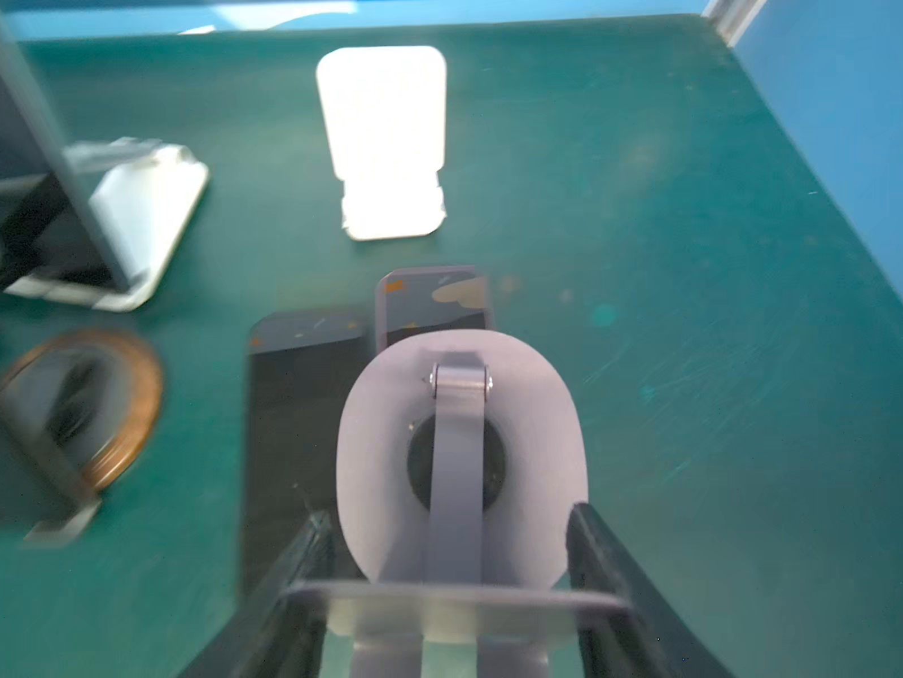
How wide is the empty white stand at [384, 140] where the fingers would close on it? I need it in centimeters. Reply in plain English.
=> I'd put it at 7.2 cm.
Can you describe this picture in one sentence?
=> A gripper is held above a green tabletop with flat dark-screened devices, white stands and a round copper-rimmed object on it.
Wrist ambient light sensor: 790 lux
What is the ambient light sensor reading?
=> The ambient light sensor reads 790 lux.
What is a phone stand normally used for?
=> It props up a phone so the screen can be seen without holding it.
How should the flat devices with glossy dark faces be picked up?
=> Gently by the edges, without pressing the glass.
